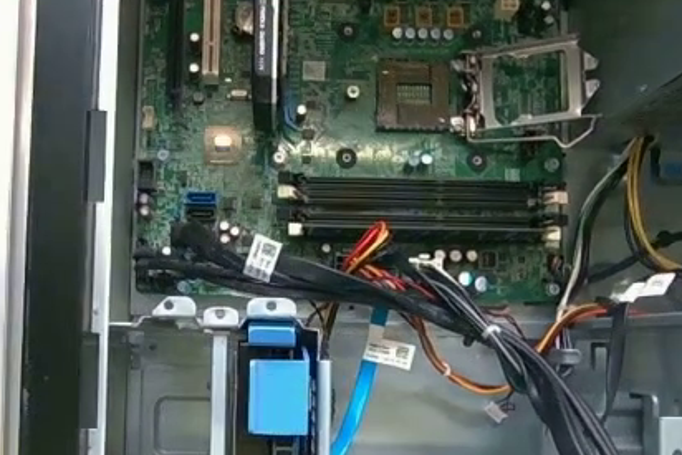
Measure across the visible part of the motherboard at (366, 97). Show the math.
Actual size ≈ 24.1 cm
Endpoints: (140, 89), (562, 104)
Apparent size = √((562 − 140)² + (104 − 89)²) = 422 px
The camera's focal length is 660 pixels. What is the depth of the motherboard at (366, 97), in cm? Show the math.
Distance = focal length × actual size ÷ apparent size = 660 × 24.1 ÷ 422 = 37.7 cm
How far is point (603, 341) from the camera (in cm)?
33.4
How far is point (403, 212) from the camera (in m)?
0.367
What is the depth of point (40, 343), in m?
0.215
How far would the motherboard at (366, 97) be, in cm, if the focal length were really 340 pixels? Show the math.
Distance = focal length × actual size ÷ apparent size = 340 × 24.1 ÷ 422 = 19.4 cm
